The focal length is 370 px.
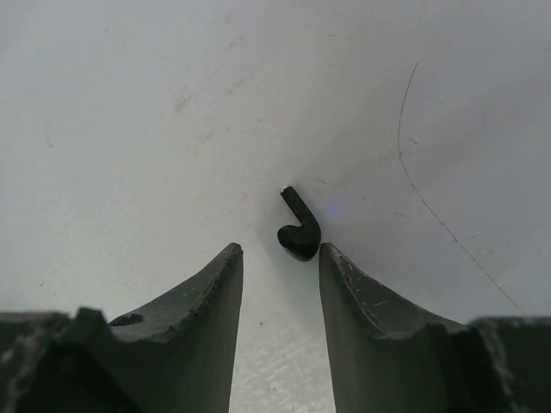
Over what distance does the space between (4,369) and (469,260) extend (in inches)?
5.31

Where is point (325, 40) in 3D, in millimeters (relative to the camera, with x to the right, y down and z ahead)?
(20, -68, 152)

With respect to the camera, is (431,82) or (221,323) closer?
(221,323)

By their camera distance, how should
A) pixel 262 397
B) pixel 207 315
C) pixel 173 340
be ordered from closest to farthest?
pixel 173 340 < pixel 207 315 < pixel 262 397

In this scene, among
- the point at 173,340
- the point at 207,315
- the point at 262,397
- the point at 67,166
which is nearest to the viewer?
the point at 173,340

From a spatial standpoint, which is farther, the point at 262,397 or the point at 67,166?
the point at 67,166

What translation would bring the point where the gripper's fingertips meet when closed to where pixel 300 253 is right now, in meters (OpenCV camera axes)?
(0.008, 0.001, 0.001)

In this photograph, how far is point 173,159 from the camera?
0.593 feet

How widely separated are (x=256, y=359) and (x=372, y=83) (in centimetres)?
12.5

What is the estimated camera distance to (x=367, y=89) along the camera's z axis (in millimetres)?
145

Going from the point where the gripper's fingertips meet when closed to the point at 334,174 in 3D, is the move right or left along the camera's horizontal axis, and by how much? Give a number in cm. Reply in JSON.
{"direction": "right", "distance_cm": 2.2}

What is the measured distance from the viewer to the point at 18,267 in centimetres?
22.4

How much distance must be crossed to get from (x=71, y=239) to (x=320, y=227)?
144mm

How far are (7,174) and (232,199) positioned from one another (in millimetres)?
160

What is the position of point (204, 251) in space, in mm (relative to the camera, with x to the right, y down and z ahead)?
(-33, 21, 173)

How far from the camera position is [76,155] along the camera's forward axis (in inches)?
8.13

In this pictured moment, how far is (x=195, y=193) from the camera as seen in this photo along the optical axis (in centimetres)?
17.5

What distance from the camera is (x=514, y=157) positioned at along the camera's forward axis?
0.411 ft

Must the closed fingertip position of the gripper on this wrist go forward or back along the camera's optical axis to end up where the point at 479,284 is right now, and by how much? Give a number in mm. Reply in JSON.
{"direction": "back", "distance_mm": 21}

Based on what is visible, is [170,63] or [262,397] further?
[170,63]

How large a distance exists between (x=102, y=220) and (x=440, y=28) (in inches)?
7.14

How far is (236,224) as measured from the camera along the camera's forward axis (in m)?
0.167

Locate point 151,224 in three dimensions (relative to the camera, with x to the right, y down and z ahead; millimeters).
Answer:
(-62, 9, 185)

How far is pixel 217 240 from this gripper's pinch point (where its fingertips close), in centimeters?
3.5

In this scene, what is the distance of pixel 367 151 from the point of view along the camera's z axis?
145 mm

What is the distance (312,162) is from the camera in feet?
0.503
